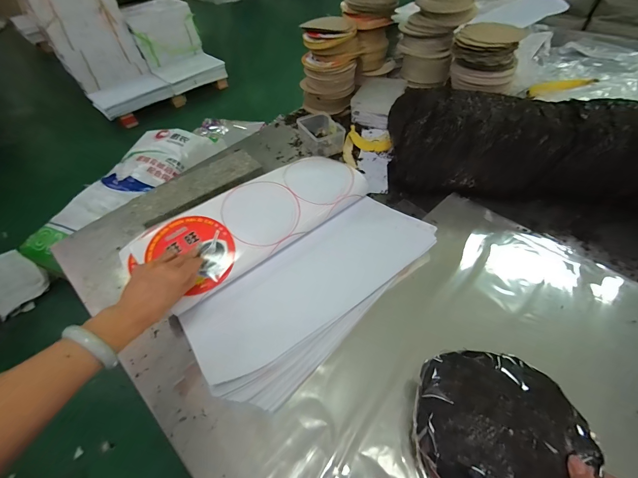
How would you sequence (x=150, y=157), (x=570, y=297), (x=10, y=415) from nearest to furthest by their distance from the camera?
(x=10, y=415)
(x=570, y=297)
(x=150, y=157)

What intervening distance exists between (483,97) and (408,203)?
245 mm

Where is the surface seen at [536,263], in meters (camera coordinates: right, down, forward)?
(0.396, 0.044, 0.544)

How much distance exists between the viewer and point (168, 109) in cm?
218.3

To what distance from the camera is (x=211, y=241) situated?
20.70 inches

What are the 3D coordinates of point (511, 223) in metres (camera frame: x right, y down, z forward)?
(0.394, -0.032, 0.612)

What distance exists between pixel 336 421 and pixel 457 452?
0.499ft

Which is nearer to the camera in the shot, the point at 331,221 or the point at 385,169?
the point at 331,221

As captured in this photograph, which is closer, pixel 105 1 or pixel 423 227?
pixel 423 227

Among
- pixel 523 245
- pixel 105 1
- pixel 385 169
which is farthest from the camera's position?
pixel 105 1

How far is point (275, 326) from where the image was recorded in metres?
0.49

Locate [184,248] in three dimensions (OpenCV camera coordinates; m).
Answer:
(-0.231, 0.016, 0.510)

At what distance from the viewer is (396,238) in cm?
57.6

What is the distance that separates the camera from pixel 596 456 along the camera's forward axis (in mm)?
302

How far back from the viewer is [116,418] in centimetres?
98.0

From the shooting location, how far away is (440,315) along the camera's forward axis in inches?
18.63

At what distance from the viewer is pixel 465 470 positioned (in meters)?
0.30

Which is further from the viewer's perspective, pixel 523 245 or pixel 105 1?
pixel 105 1

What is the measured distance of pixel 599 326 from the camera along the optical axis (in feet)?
1.54

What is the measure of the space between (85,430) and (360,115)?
1295mm

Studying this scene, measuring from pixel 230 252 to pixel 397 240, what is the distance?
0.31m

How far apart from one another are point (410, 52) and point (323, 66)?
280 mm

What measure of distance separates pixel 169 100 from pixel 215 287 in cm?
213.4
